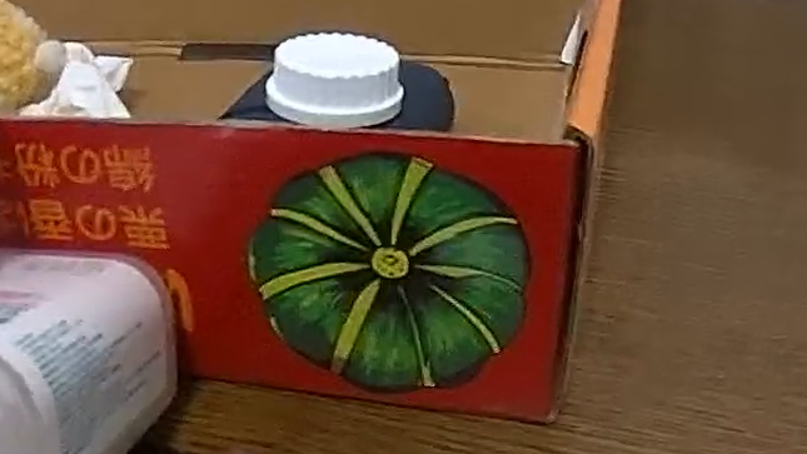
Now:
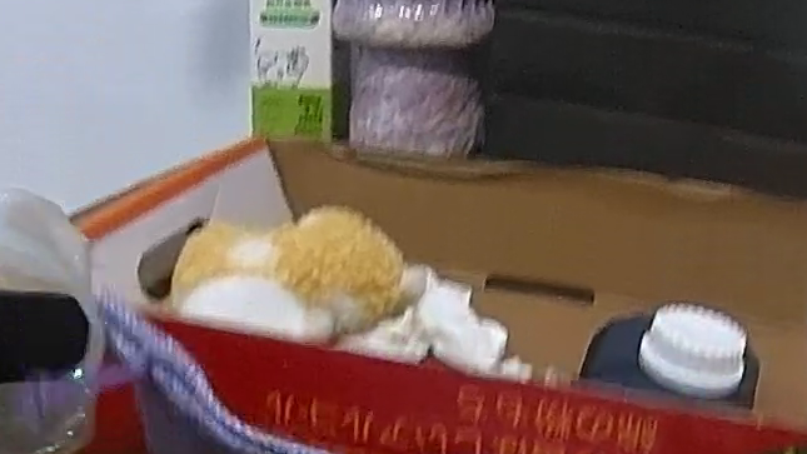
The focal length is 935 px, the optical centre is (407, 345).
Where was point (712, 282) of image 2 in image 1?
[433, 18]
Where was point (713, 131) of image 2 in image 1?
out of view
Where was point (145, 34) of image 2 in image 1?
out of view
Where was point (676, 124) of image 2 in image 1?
out of view
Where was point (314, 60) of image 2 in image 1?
out of view
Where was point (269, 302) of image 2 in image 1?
out of view
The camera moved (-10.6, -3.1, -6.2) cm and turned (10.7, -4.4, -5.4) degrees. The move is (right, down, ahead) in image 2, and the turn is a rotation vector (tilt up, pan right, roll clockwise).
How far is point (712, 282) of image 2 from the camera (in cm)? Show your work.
In image 1: (433, 18)
Lens distortion: too large to triangulate
Depth ≈ 46.1 cm
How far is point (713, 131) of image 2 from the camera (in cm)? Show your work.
In image 1: out of view, so can't triangulate
Depth ≈ 60.5 cm
